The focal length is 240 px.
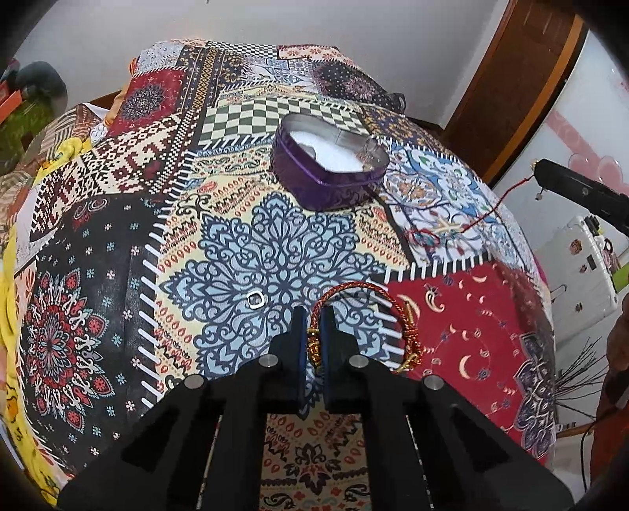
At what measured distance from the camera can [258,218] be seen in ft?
0.525

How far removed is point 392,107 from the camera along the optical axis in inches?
22.71

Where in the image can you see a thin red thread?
(500, 201)

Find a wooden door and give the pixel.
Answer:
[511, 79]

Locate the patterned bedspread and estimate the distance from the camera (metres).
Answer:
[244,251], 0.148 metres

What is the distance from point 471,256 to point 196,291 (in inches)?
7.81

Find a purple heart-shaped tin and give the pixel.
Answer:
(328, 165)

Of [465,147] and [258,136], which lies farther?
[465,147]

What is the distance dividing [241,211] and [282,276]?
59mm

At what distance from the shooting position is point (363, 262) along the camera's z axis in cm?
15.2

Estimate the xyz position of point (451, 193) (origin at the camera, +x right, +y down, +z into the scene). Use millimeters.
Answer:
(157, -69, 242)

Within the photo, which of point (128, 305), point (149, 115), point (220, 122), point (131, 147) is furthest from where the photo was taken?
point (149, 115)

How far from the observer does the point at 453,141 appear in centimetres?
168.6

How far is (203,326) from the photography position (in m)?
0.117

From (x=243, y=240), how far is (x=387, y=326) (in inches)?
4.08

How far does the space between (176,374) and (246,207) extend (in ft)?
0.389

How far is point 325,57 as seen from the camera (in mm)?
581

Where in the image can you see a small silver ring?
[254,298]

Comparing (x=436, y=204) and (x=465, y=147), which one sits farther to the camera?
(x=465, y=147)

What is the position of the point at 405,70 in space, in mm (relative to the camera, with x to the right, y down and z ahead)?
(666, -1347, 1301)

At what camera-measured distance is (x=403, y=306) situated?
5.43 inches

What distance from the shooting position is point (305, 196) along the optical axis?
0.536 feet
